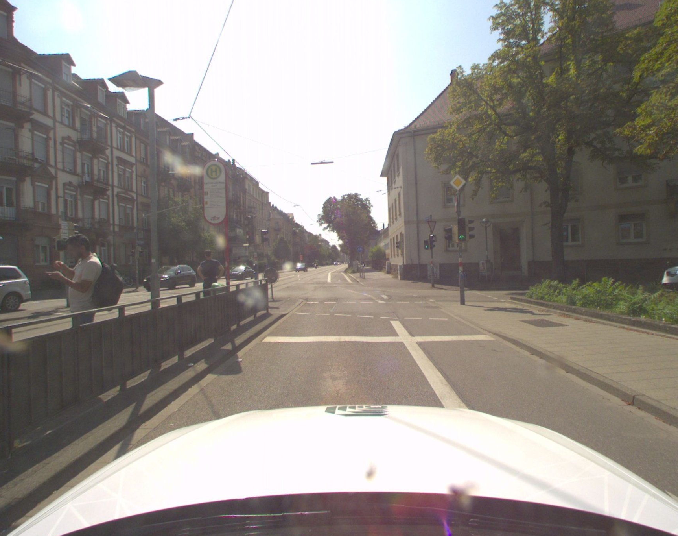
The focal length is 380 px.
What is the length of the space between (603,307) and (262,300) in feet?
28.4

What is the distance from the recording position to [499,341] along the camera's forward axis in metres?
7.25

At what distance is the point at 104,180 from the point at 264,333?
113 ft

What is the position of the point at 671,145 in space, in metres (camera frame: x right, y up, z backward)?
(6.24, 2.26, -6.88)

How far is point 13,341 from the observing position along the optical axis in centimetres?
855

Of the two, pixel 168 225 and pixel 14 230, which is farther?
pixel 168 225

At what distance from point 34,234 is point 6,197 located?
110 inches

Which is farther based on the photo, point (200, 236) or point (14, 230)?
point (200, 236)

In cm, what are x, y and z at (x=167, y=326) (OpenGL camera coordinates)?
(-238, -81, -542)

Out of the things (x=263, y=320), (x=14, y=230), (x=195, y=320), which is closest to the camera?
(x=195, y=320)

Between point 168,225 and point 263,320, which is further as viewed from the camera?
point 168,225

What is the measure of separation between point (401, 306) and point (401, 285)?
34.0 feet

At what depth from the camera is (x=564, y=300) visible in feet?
34.2

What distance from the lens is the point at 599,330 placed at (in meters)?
7.30

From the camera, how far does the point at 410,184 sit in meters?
26.6

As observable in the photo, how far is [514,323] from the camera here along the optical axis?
894cm

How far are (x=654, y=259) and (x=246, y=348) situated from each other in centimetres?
2240

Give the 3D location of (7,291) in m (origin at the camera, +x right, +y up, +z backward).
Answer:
(-12.15, -0.85, -14.48)

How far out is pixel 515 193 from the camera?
23666mm

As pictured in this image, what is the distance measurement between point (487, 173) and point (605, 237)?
315 inches

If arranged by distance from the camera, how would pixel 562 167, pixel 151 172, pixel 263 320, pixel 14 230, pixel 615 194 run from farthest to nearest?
pixel 14 230 > pixel 615 194 > pixel 562 167 > pixel 263 320 > pixel 151 172

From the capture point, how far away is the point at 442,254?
25928mm

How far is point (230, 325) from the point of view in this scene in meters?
7.95
